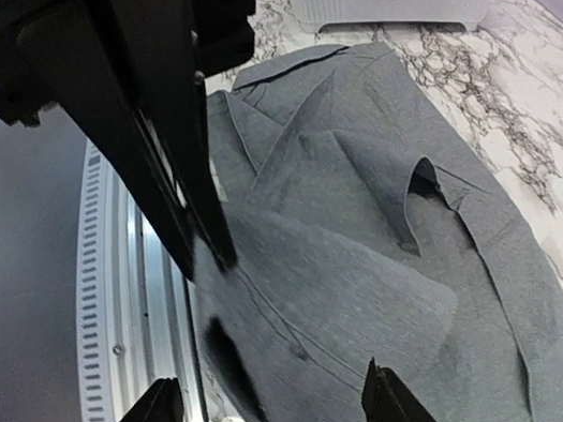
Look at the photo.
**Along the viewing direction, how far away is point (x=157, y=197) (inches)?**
~3.2 inches

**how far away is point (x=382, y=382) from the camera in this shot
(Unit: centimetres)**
~8.4 centimetres

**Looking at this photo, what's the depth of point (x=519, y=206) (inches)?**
~13.1 inches

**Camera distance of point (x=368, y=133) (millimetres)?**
~398 millimetres

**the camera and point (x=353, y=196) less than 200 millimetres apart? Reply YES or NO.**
NO

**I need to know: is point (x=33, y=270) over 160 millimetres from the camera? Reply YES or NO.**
YES

